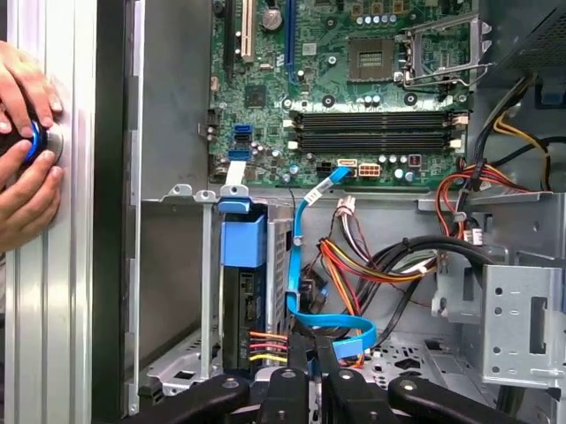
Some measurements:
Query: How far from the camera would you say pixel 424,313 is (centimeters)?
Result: 33.2 cm
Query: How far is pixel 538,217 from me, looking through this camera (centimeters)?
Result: 19.2 cm
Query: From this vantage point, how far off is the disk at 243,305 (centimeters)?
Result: 20.9 cm
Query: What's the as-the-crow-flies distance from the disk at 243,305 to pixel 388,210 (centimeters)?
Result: 18.5 cm
